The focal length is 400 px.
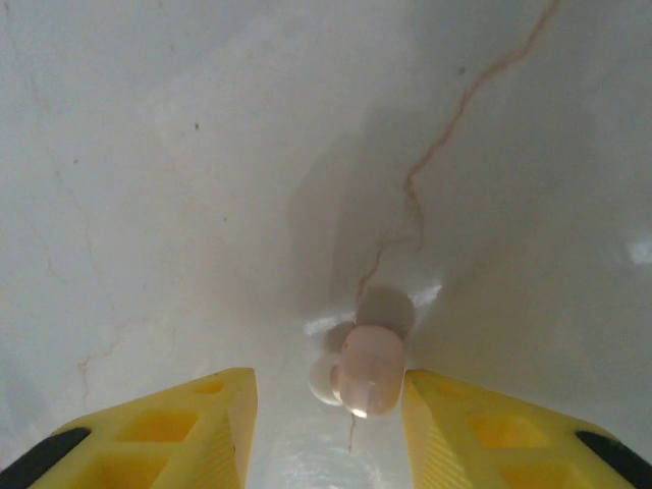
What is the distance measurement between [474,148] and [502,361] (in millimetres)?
47

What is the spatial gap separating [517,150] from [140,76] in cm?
7.3

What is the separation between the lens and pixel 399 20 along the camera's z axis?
62 mm

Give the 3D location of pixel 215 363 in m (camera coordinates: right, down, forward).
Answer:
(-0.032, 0.035, 0.119)

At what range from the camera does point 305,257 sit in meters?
0.089

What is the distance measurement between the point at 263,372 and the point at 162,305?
0.035 meters

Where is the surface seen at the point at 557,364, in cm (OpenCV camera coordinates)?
(4.8, 2.5, 8.2)

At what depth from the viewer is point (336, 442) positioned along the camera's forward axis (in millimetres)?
118

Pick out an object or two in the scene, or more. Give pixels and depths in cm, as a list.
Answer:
- worktop (153,153): 8.9 cm

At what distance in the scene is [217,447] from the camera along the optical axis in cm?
6.5

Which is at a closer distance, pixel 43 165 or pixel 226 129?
pixel 226 129

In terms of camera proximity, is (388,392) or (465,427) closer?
(465,427)

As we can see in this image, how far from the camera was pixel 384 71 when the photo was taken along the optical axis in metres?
0.066

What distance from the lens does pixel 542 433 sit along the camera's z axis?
0.207 feet

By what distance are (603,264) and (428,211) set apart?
3.1 cm

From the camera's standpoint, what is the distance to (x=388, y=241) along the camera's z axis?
81 millimetres

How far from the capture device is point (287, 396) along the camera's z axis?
115 millimetres

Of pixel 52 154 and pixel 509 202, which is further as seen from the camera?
pixel 52 154
